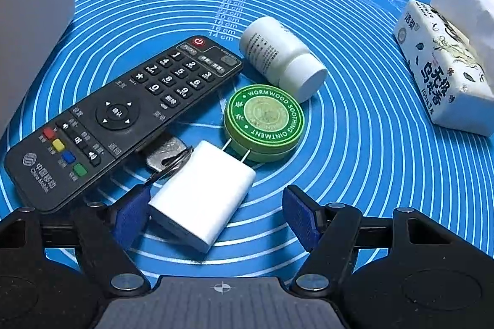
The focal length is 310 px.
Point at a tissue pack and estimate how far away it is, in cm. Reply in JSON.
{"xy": [455, 72], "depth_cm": 20.4}
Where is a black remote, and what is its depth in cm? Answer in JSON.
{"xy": [123, 118], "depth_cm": 17.0}
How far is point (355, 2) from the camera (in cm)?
34.2
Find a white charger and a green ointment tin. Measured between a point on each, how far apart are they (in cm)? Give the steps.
White charger: pixel (203, 198), depth ≈ 14.7 cm
Green ointment tin: pixel (264, 118), depth ≈ 18.6 cm
Difference in the image plane ≈ 5.1 cm
Depth difference = 18.6 − 14.7 = 3.9 cm
Distance = √(difference in the image plane² + depth difference²) = √(5.1² + 3.9²) = 6.4 cm
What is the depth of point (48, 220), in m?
0.080
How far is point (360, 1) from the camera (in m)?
0.346
